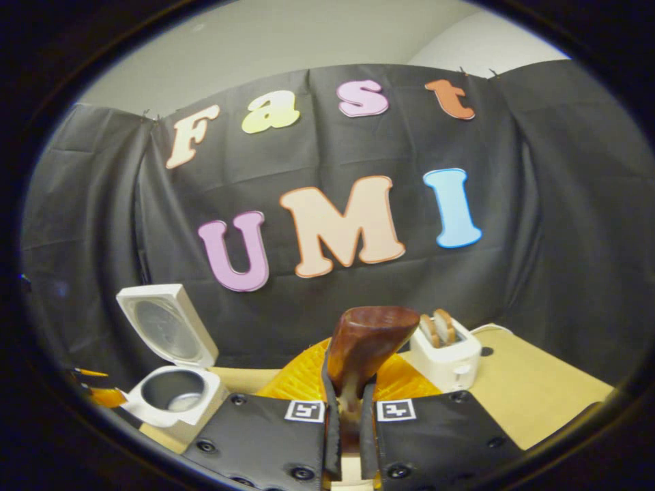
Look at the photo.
point (353, 359) camera distance: 68 millimeters
camera-to-point (366, 292) distance: 656 millimeters
point (358, 184) depth estimate: 651 millimeters
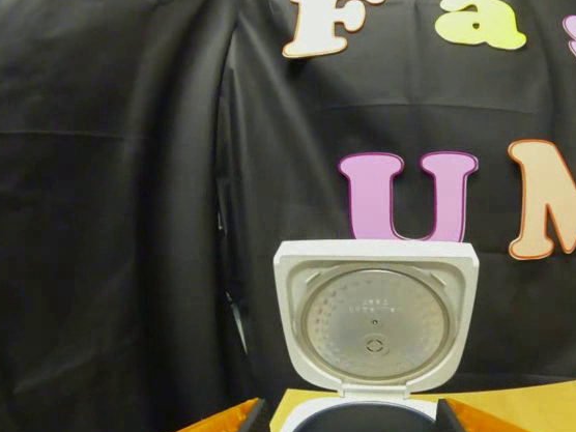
point (220, 82) camera distance: 722 millimeters
camera-to-point (121, 345) distance: 483 millimeters
point (565, 221) depth estimate: 524 millimeters
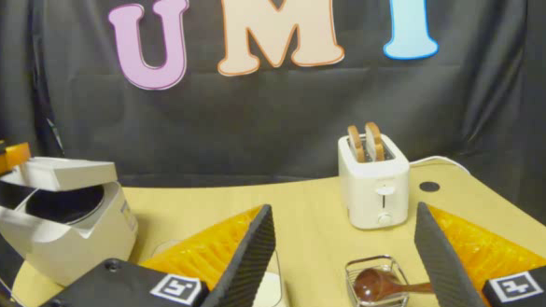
point (490, 126) camera distance: 768 millimeters
camera-to-point (322, 296) distance: 438 millimeters
point (247, 48) depth estimate: 746 millimeters
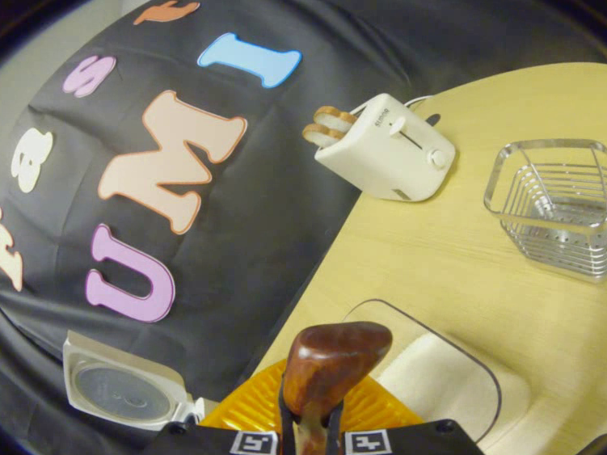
point (314, 83) camera distance: 589 millimeters
camera-to-point (212, 431) distance: 54 millimeters
point (132, 125) depth estimate: 530 millimeters
